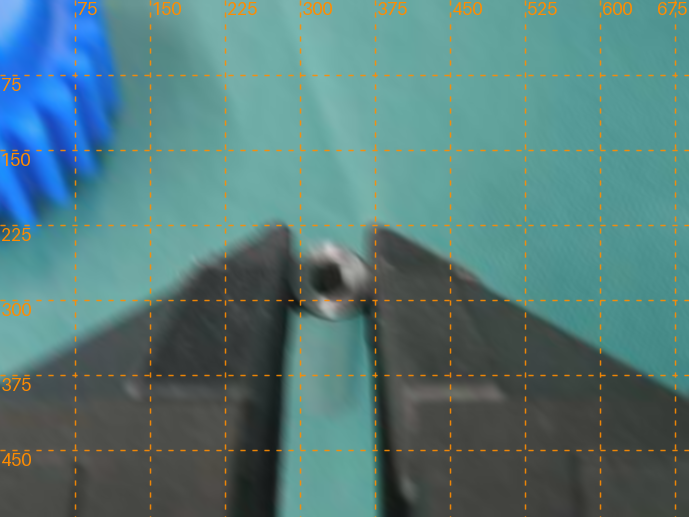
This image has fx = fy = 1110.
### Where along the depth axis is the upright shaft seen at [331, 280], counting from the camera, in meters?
0.147

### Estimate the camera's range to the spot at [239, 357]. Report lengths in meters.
0.106

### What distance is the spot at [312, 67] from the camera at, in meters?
0.276

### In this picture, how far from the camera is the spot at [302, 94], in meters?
0.272

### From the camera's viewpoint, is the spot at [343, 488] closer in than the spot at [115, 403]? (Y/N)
N

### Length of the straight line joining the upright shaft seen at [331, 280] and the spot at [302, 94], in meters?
0.132

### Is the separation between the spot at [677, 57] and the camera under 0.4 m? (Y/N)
Y

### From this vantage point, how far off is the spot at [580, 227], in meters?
0.257

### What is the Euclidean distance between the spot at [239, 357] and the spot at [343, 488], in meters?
0.129

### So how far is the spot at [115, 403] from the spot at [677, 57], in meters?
0.222

